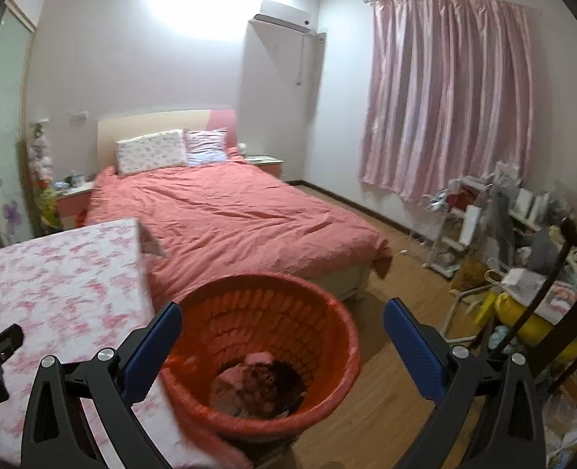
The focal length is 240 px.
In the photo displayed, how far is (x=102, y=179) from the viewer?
5.056ft

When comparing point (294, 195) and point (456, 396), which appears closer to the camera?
point (456, 396)

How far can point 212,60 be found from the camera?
199.8 cm

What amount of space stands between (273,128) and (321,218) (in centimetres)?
201.9

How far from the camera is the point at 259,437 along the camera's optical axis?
0.181 metres

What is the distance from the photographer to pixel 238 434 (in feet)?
0.586

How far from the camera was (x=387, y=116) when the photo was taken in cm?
212.2

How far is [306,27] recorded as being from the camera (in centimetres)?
230.2

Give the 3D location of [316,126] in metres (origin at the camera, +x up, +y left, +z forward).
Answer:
(1.424, -0.374, 2.995)

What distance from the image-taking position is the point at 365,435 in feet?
2.164

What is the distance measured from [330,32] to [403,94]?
4.797 ft

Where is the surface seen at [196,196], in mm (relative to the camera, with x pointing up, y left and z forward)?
(240, 578, 1452)

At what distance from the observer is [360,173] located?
256.3 cm

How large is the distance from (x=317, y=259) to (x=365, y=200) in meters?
1.954

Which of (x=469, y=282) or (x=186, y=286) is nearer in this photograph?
(x=186, y=286)

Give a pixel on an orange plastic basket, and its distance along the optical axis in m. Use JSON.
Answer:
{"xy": [323, 315], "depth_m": 0.378}

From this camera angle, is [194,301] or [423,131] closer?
[194,301]

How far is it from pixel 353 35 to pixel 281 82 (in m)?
1.126

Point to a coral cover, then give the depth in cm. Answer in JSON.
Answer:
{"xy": [225, 221], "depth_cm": 115.6}
